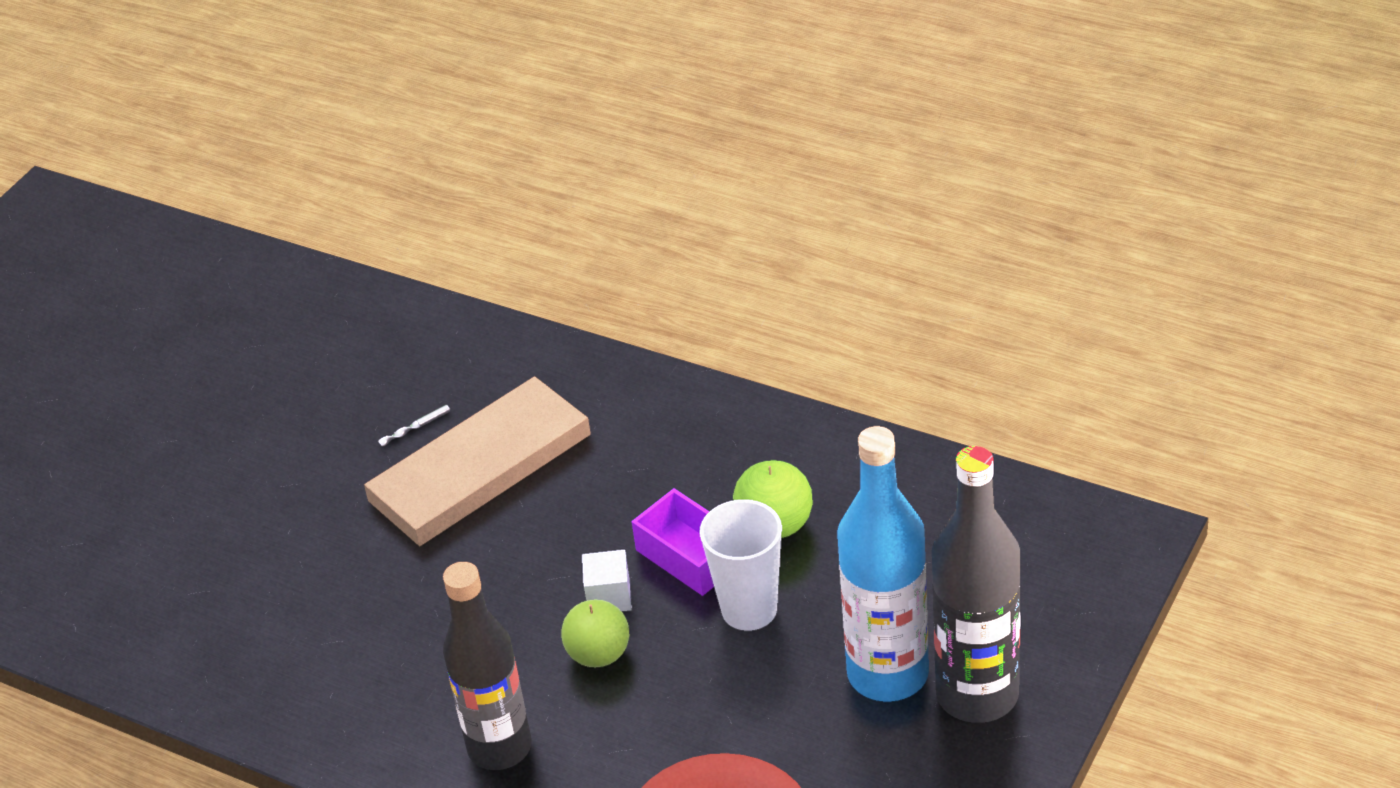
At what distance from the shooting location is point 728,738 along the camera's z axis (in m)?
2.234

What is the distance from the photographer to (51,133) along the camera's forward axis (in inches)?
167.99

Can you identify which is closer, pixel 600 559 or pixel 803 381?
pixel 600 559

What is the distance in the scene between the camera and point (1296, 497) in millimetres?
3403

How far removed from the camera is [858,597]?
2162 mm

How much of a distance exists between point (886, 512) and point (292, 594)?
64.3 cm

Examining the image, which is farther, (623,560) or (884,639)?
(623,560)

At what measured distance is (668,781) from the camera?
2.189 metres

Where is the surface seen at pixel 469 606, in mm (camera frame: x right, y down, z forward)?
(-197, 181, 2100)

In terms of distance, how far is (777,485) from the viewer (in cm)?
236.3

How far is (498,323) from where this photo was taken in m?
2.672

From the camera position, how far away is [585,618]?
7.469ft

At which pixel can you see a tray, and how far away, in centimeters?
(675,539), 241.4 centimeters

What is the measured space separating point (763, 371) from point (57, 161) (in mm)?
1356

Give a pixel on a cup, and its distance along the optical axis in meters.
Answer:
(744, 561), 2.242 meters

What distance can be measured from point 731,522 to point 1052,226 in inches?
66.40

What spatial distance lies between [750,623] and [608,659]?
140 mm

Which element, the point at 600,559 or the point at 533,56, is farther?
the point at 533,56

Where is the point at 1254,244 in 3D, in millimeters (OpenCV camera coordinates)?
(855, -230, 3790)
